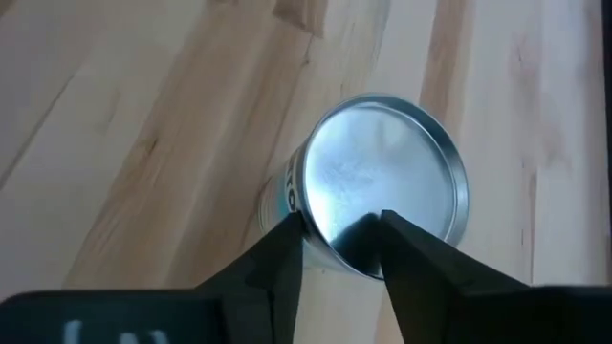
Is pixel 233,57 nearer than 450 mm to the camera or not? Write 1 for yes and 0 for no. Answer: 1
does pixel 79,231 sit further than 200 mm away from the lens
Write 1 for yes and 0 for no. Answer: 0
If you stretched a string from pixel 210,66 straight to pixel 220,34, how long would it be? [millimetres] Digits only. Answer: 21
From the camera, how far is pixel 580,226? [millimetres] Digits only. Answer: 250
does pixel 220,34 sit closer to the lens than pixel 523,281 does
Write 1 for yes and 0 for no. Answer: 1
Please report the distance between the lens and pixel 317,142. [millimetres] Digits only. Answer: 101
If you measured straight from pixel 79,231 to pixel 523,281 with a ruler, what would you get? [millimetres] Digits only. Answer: 277
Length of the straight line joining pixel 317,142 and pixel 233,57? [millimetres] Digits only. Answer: 111
